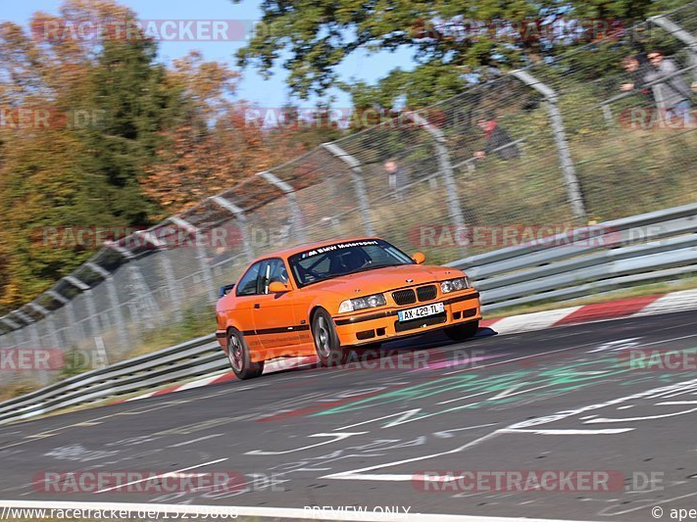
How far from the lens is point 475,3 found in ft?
73.8

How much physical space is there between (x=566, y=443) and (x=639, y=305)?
608 cm

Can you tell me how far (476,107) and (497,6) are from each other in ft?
32.0

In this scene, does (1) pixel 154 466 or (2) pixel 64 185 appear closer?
(1) pixel 154 466

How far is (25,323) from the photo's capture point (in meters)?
25.7

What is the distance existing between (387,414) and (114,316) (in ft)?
47.7

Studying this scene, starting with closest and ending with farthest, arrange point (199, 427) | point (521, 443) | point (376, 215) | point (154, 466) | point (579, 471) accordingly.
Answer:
point (579, 471)
point (521, 443)
point (154, 466)
point (199, 427)
point (376, 215)

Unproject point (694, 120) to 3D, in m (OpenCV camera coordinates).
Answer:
(3.76, -1.52, 11.28)

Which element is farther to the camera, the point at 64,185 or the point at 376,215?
the point at 64,185

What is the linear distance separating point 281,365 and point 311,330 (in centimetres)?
384

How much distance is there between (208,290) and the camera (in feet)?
61.0

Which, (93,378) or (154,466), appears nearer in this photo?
(154,466)

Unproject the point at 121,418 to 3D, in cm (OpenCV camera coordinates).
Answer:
(-239, 166, 1095)

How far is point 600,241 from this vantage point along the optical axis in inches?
480

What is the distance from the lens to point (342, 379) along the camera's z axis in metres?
9.83

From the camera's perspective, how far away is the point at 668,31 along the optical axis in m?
11.4

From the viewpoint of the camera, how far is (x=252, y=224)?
16.7 meters

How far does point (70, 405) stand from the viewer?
19.8 metres

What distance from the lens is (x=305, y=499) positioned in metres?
5.07

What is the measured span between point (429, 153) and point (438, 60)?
395 inches

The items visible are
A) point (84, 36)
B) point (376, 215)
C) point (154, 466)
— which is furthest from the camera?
point (84, 36)

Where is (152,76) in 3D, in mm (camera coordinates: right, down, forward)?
(-8492, -7983, 45194)

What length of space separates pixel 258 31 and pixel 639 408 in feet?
72.6
